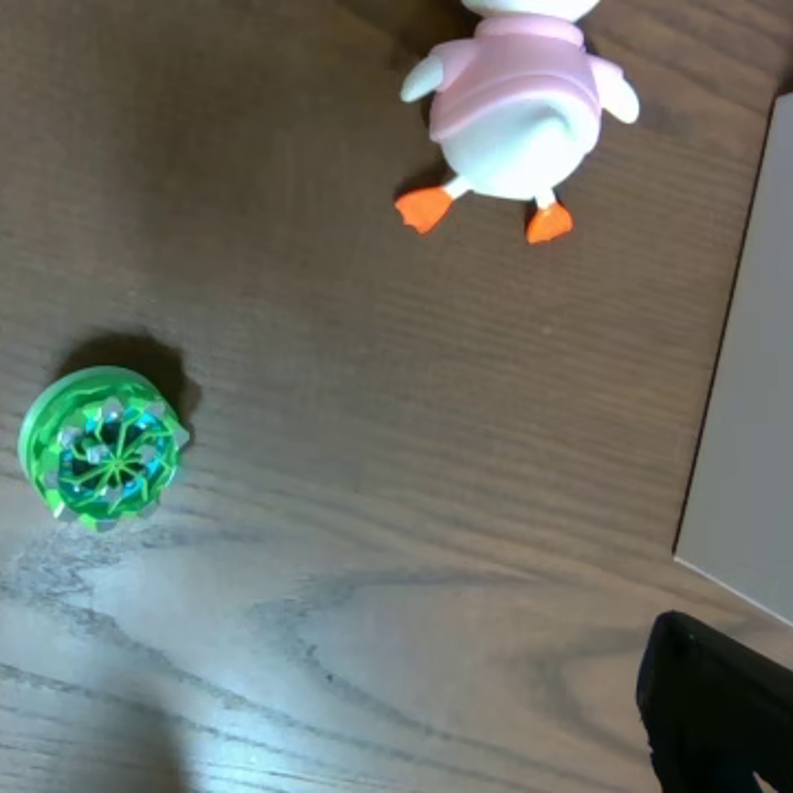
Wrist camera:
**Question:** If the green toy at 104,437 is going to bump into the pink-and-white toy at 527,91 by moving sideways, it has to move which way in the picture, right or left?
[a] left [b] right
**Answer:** b

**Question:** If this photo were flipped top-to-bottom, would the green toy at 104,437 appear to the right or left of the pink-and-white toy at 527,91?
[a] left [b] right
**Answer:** a

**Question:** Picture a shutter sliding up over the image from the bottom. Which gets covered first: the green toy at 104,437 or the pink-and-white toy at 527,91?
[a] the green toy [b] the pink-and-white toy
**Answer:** a

